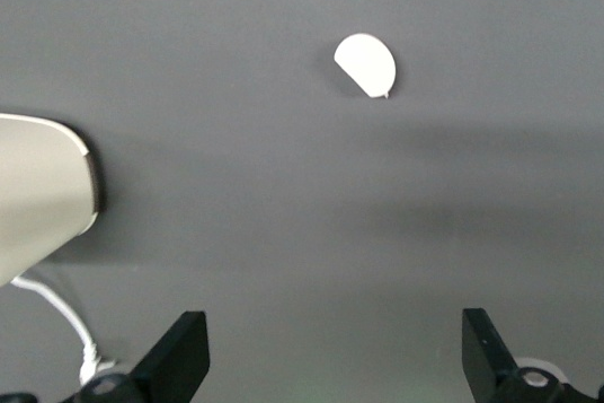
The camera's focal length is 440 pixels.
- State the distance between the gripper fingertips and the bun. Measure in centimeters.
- 30.2 cm.
